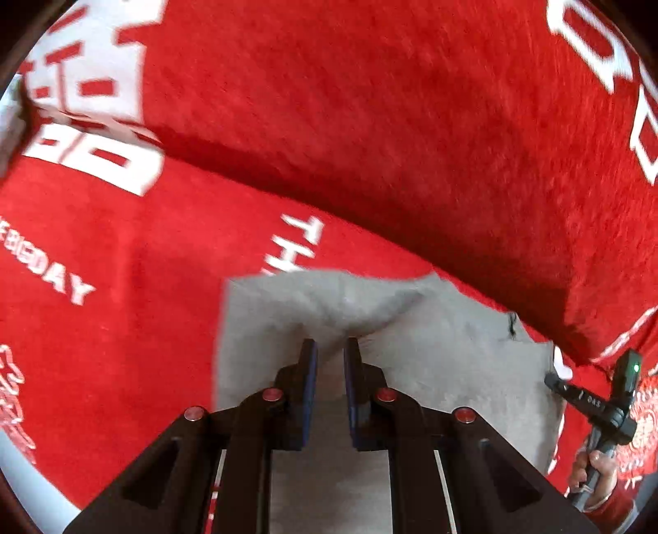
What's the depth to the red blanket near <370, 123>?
127 millimeters

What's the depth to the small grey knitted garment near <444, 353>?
201 millimeters

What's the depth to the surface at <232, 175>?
210 millimeters

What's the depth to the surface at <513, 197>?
127 millimeters

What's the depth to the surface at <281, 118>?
138 millimeters

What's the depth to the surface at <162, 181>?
202 millimeters

